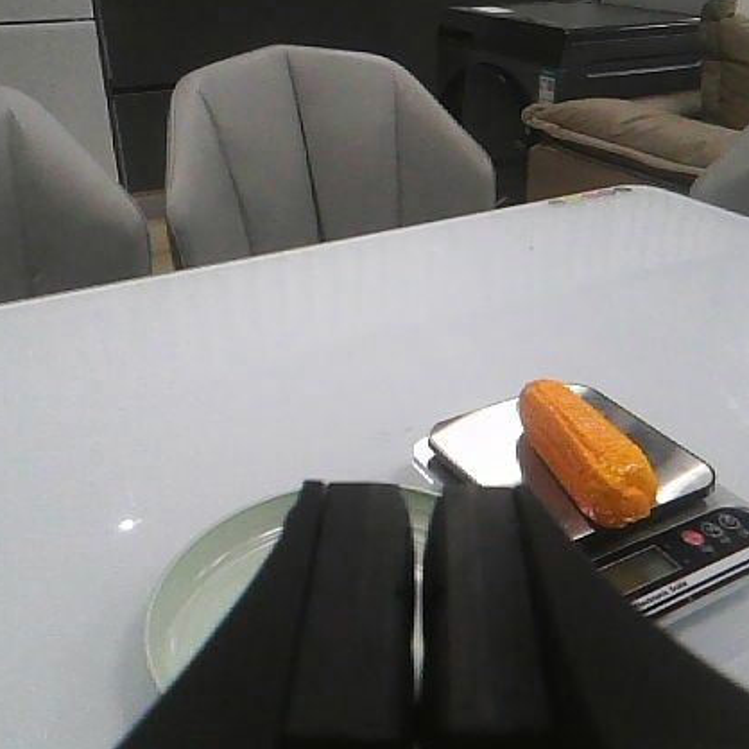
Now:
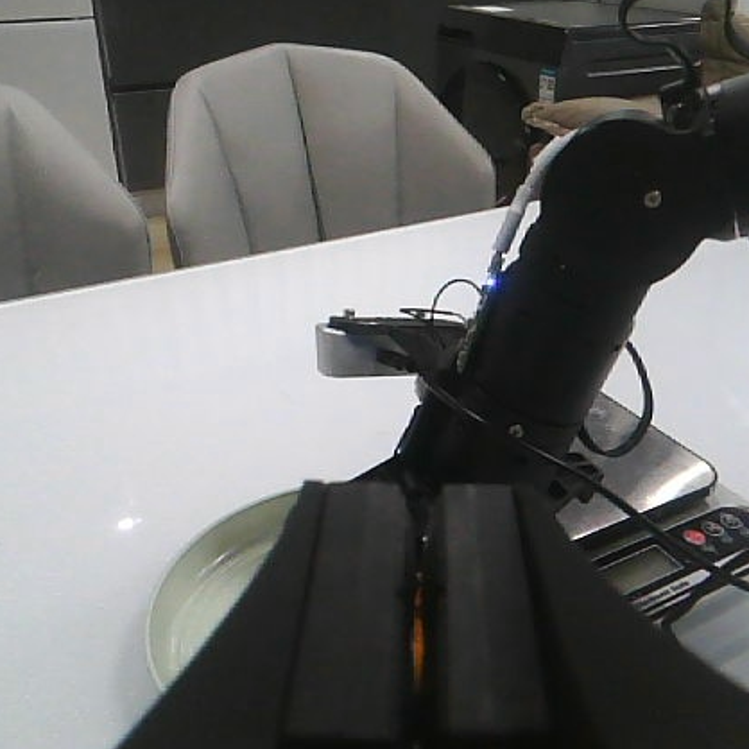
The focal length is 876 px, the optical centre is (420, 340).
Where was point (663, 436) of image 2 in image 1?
[662, 437]
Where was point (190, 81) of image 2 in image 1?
[190, 82]
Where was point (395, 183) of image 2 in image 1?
[395, 185]
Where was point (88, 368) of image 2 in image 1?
[89, 369]
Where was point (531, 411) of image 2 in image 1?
moved
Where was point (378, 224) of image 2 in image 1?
[379, 225]
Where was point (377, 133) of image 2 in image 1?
[377, 134]
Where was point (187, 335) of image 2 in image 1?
[187, 337]
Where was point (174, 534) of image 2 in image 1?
[174, 535]
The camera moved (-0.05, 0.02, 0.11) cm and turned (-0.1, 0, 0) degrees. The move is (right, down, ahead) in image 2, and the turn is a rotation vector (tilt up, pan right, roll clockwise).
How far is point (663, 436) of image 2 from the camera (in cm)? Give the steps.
In image 1: (662, 437)
Lens distortion: small
Corrected for the turn = (662, 437) rotated by (0.1, 0, 0) degrees = (662, 435)
Disparity in x = 662 − 663 = -1 px, too small to triangulate
Depth ≈ 56.6 cm
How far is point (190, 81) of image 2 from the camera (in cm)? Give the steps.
In image 1: (190, 82)
Lens distortion: small
Corrected for the turn = (190, 82) rotated by (0.1, 0, 0) degrees = (190, 80)
Disparity in y = 80 − 81 = -1 px, too small to triangulate
Depth ≈ 121.7 cm
